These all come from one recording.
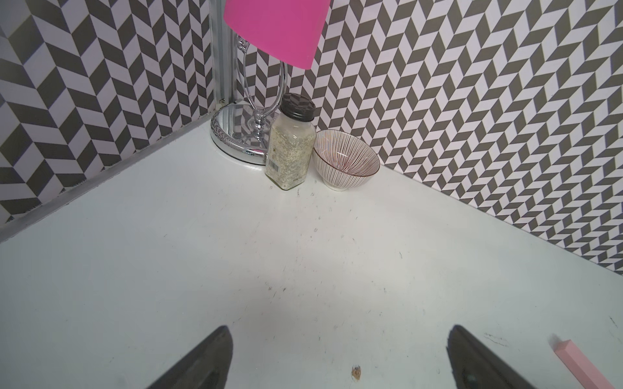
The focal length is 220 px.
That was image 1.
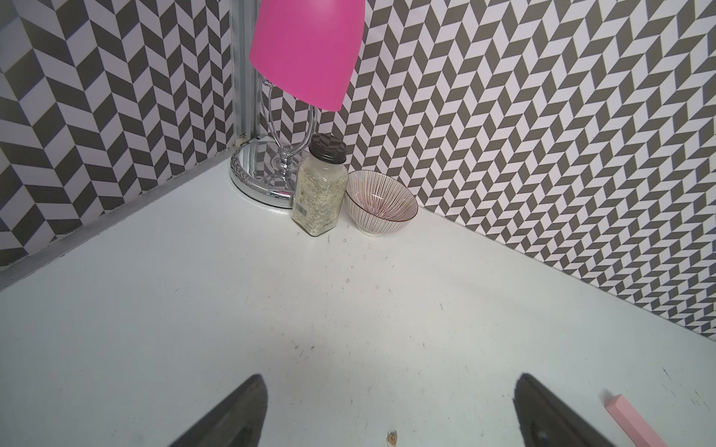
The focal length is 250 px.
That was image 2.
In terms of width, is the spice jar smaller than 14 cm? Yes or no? Yes.
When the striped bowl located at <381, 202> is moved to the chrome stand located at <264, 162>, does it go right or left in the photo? Left.
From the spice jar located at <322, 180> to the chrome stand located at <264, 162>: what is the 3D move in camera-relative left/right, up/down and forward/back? 11.6 cm to the left, then 5.2 cm up, then 10.2 cm forward.
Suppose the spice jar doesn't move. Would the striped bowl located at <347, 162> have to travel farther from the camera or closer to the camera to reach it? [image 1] Closer.
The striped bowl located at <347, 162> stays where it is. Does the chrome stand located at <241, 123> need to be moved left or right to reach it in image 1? Right.
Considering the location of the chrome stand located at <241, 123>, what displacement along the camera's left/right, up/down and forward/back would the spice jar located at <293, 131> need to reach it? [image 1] 10.7 cm to the left, then 4.6 cm up, then 9.5 cm forward.
